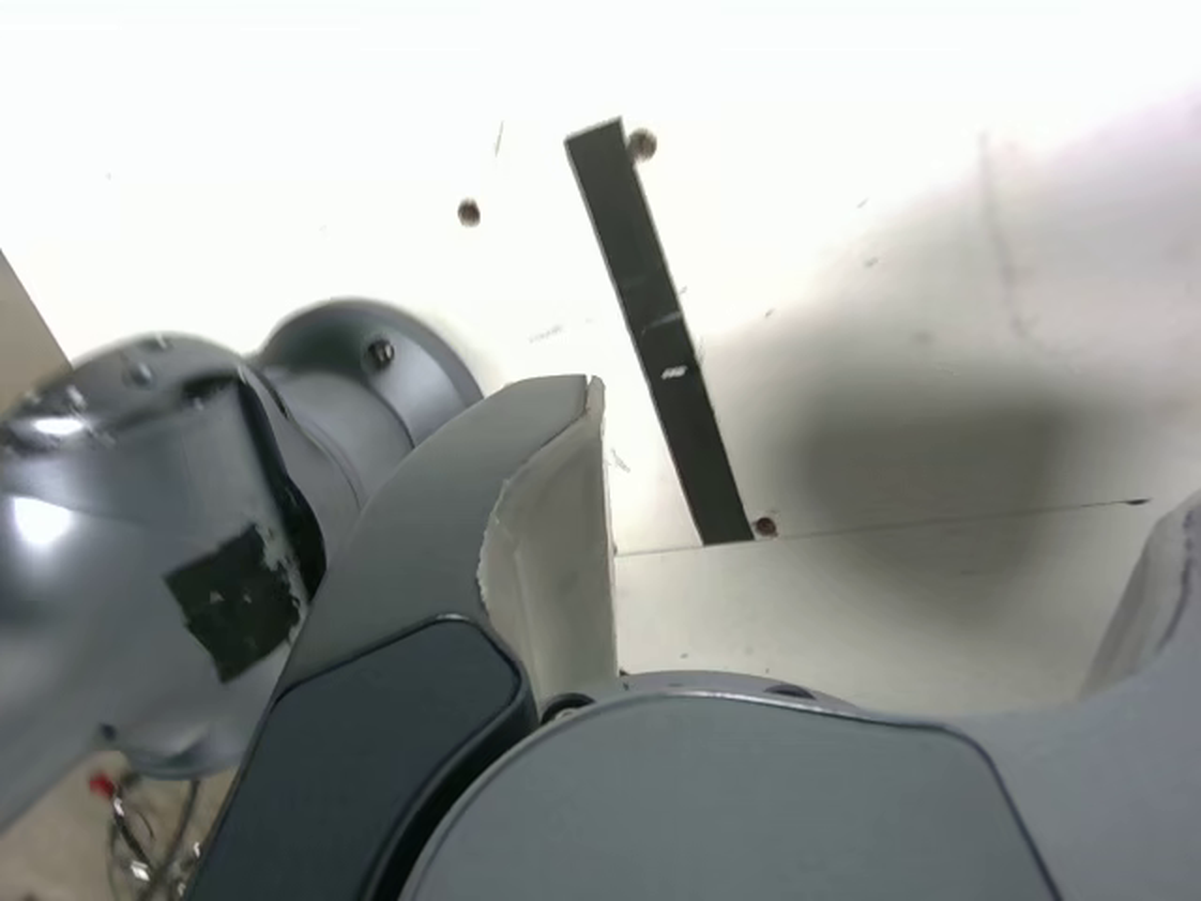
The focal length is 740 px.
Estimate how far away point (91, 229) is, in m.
0.304
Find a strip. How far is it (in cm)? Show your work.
Pixel: (657, 340)
Opposite edges: (590, 127), (725, 543)
Size in pixels = √((725 - 590)² + (543 - 127)²) = 437 px
Physical size ≈ 14.9 cm
Depth = focal length · physical size / size in pixels = 740 · 14.9 / 437 = 25.2 cm
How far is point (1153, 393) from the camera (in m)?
0.203
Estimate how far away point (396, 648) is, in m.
0.071
